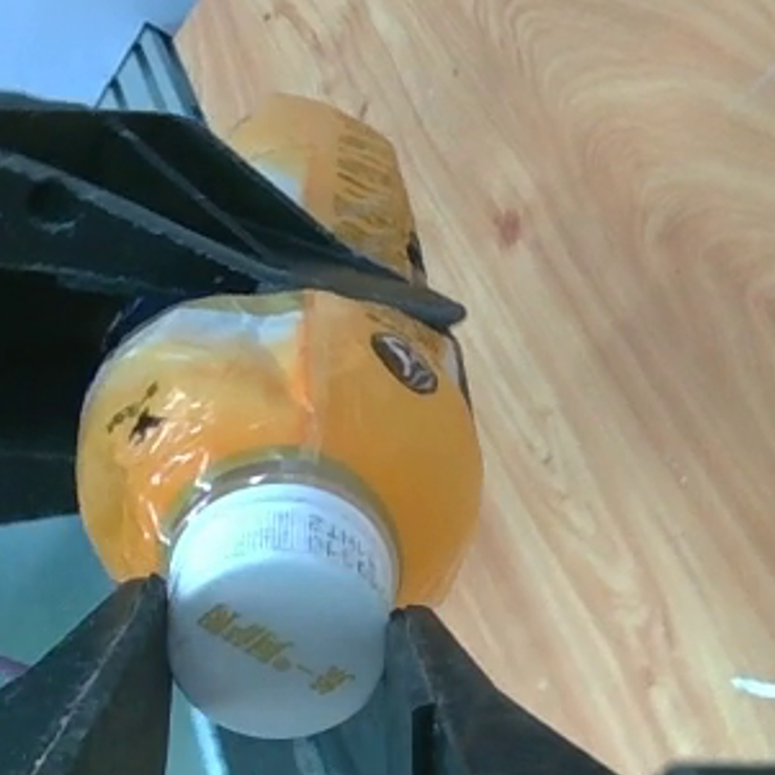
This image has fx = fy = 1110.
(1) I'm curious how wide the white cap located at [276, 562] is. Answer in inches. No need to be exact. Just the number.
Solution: 1
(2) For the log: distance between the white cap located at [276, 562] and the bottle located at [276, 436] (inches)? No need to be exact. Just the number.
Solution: 1
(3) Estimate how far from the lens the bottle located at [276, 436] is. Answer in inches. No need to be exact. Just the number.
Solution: 6
